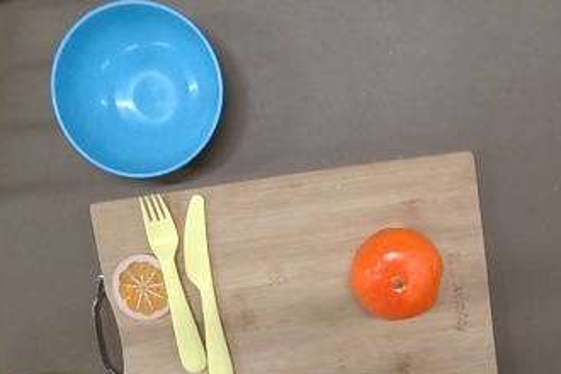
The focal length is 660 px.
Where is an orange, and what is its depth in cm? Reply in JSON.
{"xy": [396, 271], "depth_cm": 50.4}
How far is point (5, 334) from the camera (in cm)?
59.6
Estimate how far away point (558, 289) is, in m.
0.577
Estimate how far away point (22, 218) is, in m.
0.580
